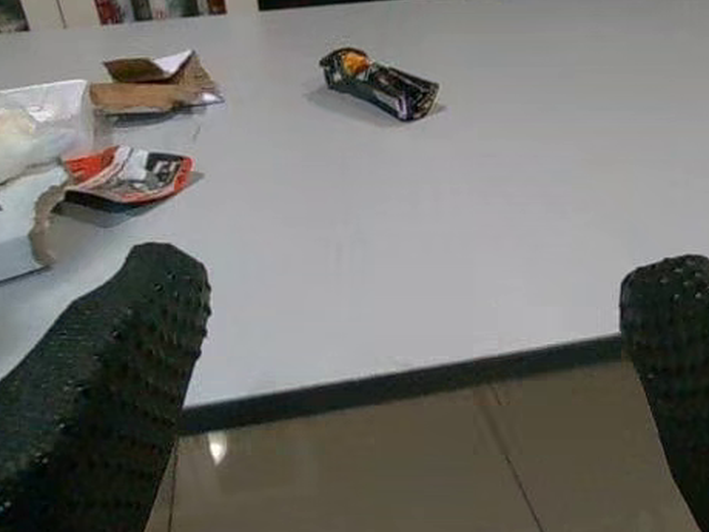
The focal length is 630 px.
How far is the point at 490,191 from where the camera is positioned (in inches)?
14.53

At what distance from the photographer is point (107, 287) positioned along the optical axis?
85 mm

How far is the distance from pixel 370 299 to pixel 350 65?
0.27 meters

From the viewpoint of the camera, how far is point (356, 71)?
0.49 m

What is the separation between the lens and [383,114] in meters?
0.48

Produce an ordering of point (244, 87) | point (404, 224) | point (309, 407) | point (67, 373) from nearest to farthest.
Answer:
1. point (67, 373)
2. point (309, 407)
3. point (404, 224)
4. point (244, 87)

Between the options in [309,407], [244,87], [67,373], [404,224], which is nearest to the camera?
[67,373]

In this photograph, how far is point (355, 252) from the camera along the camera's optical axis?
1.071 ft

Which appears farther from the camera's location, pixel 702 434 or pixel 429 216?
pixel 429 216

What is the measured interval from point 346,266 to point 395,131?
0.17 m

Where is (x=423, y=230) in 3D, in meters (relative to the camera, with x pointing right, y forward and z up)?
(0.037, 0.339, 0.020)

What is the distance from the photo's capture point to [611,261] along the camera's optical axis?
0.31m

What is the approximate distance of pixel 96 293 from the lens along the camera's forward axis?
8.3 cm

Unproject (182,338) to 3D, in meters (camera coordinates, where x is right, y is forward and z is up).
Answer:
(-0.025, 0.094, -0.011)

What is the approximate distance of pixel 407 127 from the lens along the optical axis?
0.45 metres

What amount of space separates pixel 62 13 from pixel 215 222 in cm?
104.0

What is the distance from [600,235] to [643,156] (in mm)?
103

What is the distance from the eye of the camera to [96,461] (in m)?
0.07

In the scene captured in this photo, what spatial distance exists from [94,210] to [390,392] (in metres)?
0.22

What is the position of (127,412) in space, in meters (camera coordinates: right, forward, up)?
(-0.026, 0.075, -0.017)

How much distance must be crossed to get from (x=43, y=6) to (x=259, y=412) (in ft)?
3.87

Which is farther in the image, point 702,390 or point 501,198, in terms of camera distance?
point 501,198

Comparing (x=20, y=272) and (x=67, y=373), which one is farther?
(x=20, y=272)
